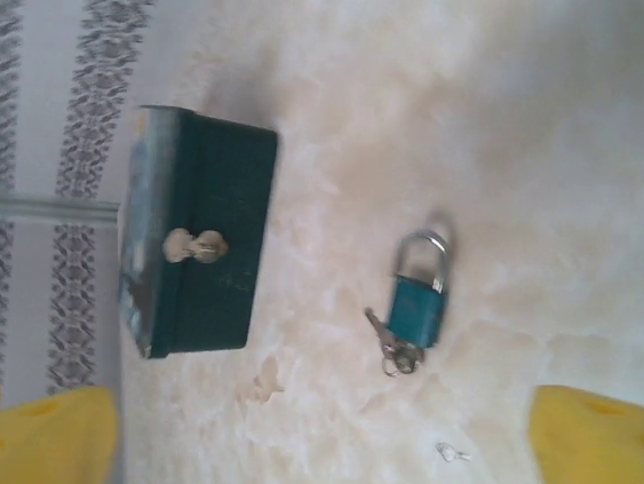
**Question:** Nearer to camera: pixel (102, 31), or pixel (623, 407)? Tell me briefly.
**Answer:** Going with pixel (623, 407).

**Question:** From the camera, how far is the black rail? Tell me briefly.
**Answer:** The camera can't see the black rail from here.

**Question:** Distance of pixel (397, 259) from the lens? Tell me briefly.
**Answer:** The depth is 0.217 m.

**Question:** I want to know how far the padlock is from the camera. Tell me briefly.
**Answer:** About 0.189 m from the camera.

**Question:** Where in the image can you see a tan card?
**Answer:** I don't see a tan card.

